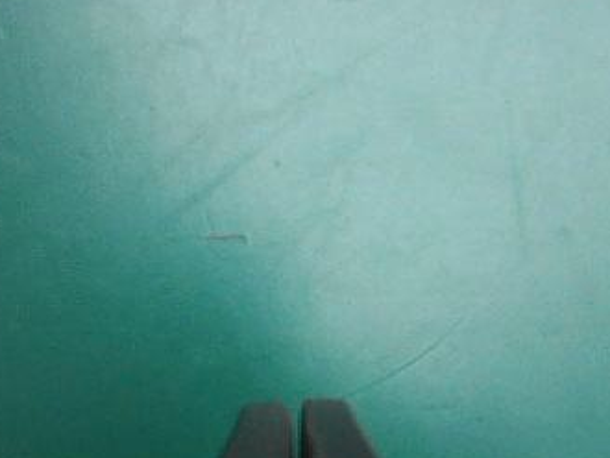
Estimate depth: pixel x=498, y=211. Tell me briefly. -> I'd say 17.6 centimetres.
Work out how far pixel x=302, y=47 is from the camera's viewpoint. Tell me briefly. -> I'd estimate 17.2 centimetres.
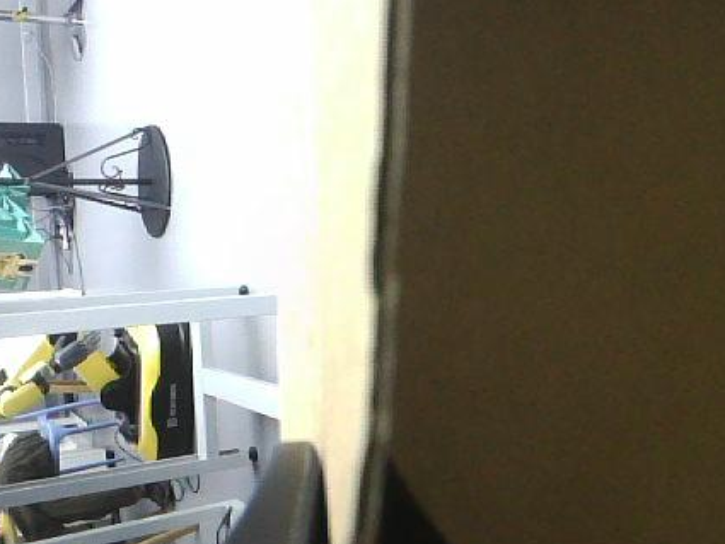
Estimate depth: pixel x=29, y=63. Tell me briefly. -> I'd say 378.1 centimetres.
Work out how far pixel x=208, y=384 is from the camera's viewpoint. Tell me briefly. -> I'd estimate 220.8 centimetres.
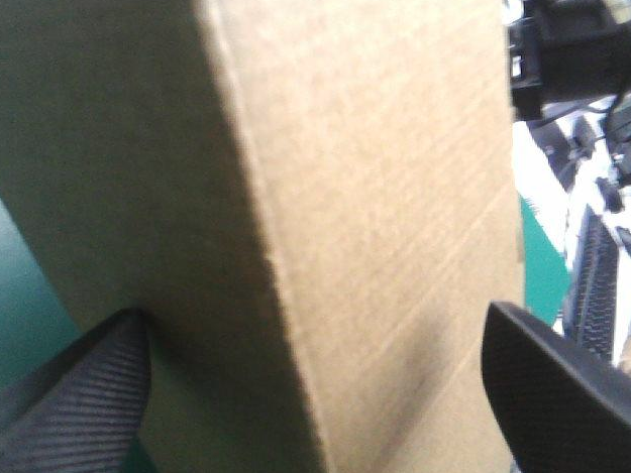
Estimate depth: pixel x=46, y=185. Tell me briefly. -> I'd say 12.2 centimetres.
Work out how far pixel x=404, y=263 is from the camera's viewpoint. Tell me briefly. -> I'd estimate 11.8 centimetres.
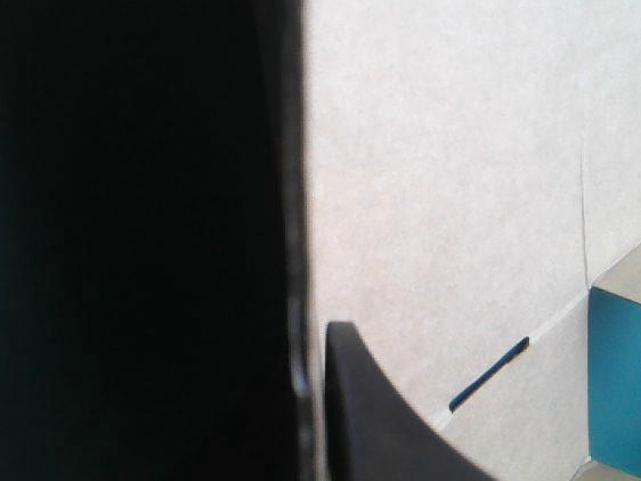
Estimate depth: pixel x=396, y=459. Tell me briefly. -> I'd say 7.1 centimetres.
Work out how far pixel x=240, y=469 is from the camera's viewpoint. Tell me briefly. -> I'd estimate 6.9 centimetres.
